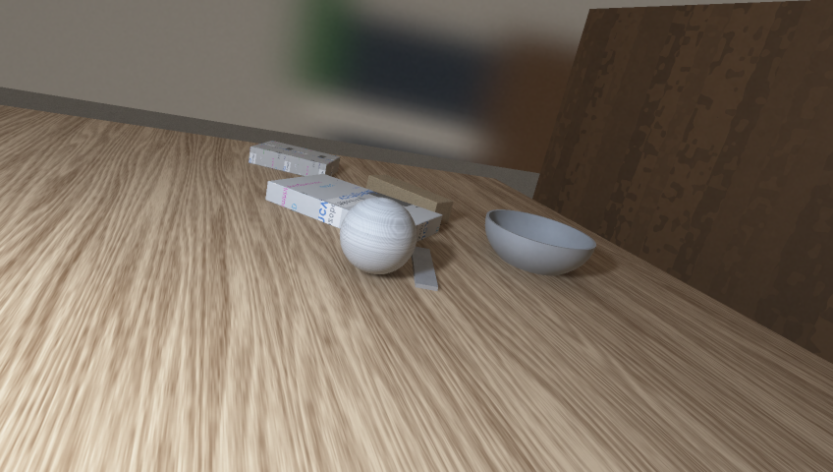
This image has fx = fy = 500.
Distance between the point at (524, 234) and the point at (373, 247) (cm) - 28.7cm
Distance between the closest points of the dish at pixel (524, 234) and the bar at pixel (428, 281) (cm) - 7.5cm
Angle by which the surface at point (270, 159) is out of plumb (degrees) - 0°
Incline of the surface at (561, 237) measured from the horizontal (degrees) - 69°
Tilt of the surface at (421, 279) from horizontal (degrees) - 2°
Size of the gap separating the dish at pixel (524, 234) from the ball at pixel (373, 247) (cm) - 12.4cm
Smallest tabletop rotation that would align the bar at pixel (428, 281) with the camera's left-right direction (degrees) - 87°
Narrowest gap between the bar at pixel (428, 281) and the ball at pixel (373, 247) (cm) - 1.7cm
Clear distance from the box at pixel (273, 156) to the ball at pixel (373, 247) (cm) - 28.5cm
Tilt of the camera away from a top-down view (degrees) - 72°
